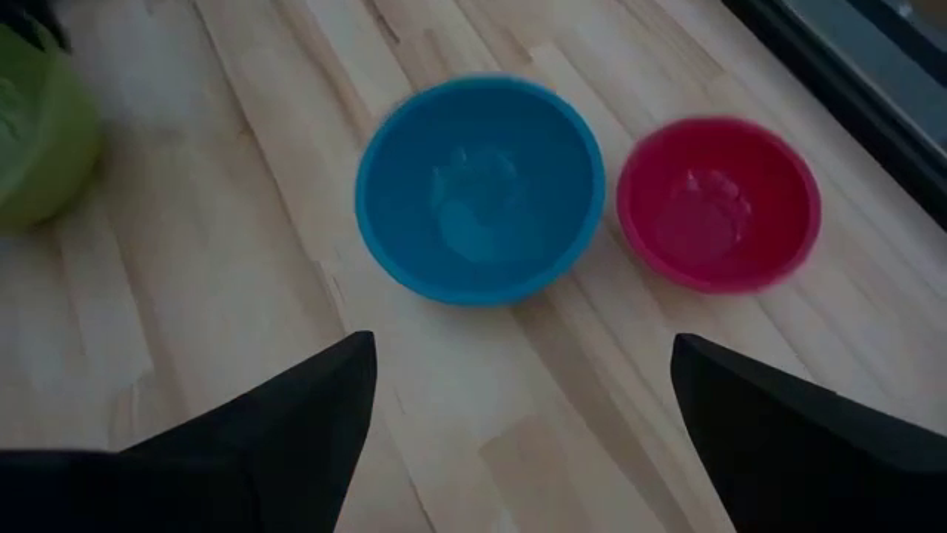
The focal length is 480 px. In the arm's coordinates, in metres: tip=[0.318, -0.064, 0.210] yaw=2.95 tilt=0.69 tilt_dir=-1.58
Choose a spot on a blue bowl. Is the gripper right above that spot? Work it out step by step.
Blue bowl: at (480, 187)
Spot straight below the gripper: (544, 402)
Gap right in the image ≈ -0.040 m
Gap up in the image ≈ 0.151 m
Image right, in the arm's axes = (cos(yaw), sin(yaw)) = (cos(2.95), sin(2.95)) = (-0.982, 0.190)
Image up, in the arm's axes = (-sin(yaw), cos(yaw)) = (-0.190, -0.982)
Move = gap right × image right + gap up × image up = -0.040 × (-0.982, 0.190) + 0.151 × (-0.190, -0.982) = (0.011, -0.156) m
New position = tip + move = (0.318, -0.064) + (0.011, -0.156) = (0.329, -0.220) m
Distance to move = √(0.011² + (-0.156)²) = 0.156 m
Lined up (within 0.02 m)? 0.156 ≥ 0.02, so no
